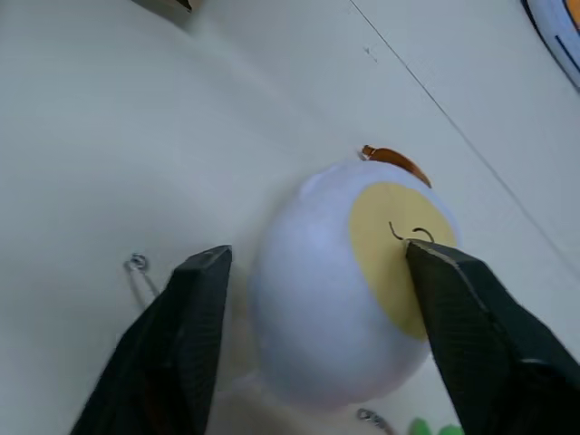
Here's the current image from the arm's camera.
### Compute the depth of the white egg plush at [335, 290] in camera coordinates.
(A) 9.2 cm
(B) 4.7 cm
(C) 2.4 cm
(A) 9.2 cm

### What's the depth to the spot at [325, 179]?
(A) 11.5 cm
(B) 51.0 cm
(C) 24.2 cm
(A) 11.5 cm

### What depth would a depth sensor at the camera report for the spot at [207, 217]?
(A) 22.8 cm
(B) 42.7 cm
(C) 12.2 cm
(C) 12.2 cm

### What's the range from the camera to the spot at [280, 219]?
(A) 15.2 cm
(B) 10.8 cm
(B) 10.8 cm

